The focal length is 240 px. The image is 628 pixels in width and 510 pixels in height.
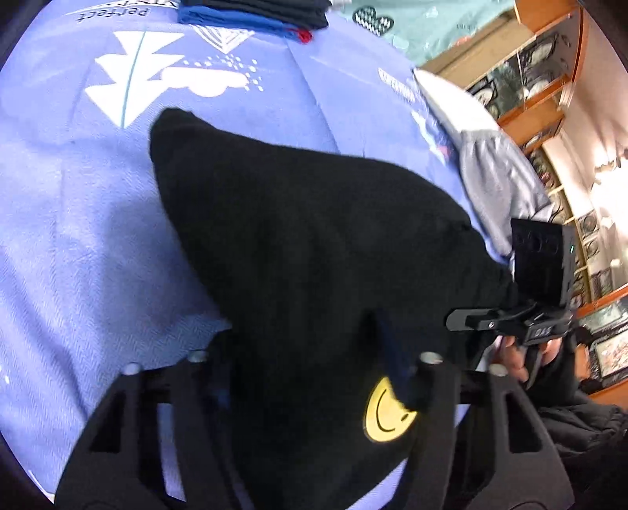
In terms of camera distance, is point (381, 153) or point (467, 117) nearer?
point (381, 153)

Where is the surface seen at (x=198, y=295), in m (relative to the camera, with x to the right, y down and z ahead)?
(-0.064, 0.025, 0.120)

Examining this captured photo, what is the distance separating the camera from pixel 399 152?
0.333 metres

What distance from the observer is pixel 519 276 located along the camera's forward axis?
0.668 ft

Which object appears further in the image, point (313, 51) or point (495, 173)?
point (495, 173)

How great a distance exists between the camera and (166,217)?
12.2 cm

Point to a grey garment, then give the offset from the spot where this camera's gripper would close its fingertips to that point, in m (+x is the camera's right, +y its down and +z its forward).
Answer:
[495,180], offset (0.484, -0.221, 0.363)

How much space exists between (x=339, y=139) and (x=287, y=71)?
0.386 feet

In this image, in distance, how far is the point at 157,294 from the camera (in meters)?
0.107

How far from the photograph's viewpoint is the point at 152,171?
0.124 meters

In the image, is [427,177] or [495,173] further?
[495,173]

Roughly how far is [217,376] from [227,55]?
0.979 feet

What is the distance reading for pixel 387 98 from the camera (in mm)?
409

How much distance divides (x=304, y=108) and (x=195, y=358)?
0.253m

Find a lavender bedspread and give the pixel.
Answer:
[78,235]

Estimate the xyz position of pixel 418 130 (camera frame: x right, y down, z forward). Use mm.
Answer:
(238, -273, 465)

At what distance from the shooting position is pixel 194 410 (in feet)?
0.165

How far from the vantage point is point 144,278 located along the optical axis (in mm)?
105

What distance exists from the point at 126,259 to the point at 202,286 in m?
0.047
